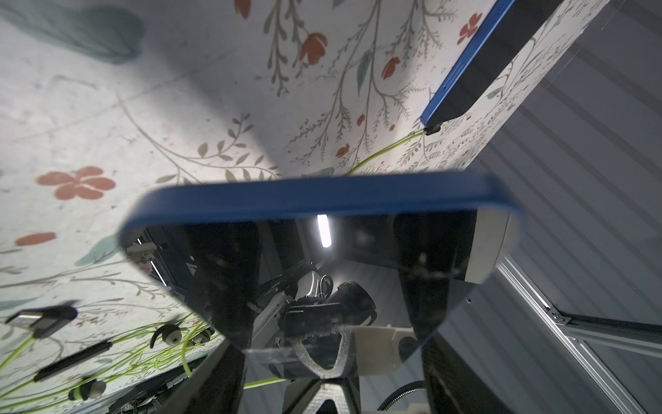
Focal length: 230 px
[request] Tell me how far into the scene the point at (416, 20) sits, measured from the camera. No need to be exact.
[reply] About 11cm
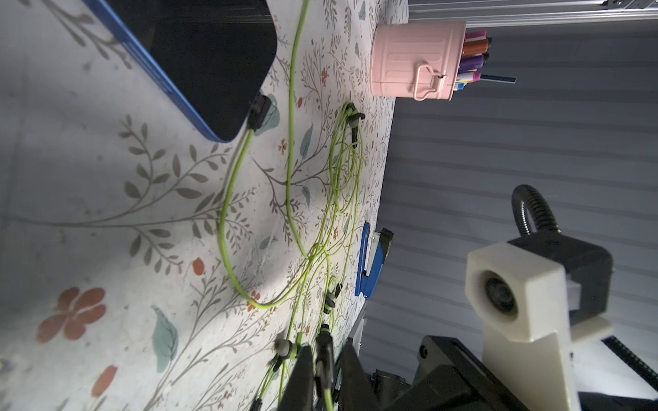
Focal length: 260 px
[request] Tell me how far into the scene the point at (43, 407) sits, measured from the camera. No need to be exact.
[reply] About 7cm
